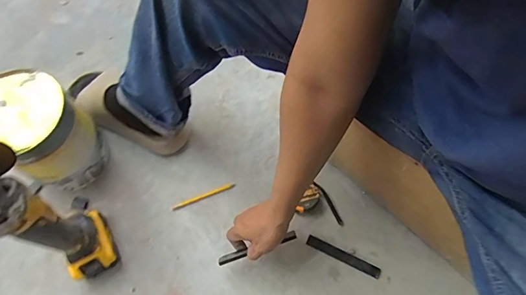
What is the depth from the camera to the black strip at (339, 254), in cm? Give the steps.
Edge pixels: (307, 238), (380, 274)
Actual size across the line of sight ~ 15.6 cm
Size in the image = sqrt((380 - 307)**2 + (274 - 238)**2) = 81 px
Focal length ~ 390 px
Distance = focal length * actual size / size in the image = 390 * 15.6 / 81 = 75.1 cm
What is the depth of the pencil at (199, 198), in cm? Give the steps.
Edge pixels: (171, 208), (234, 184)
Actual size across the line of sight ~ 13.8 cm
Size in the image = sqrt((234 - 171)**2 + (208 - 184)**2) = 67 px
Distance = focal length * actual size / size in the image = 390 * 13.8 / 67 = 80.3 cm
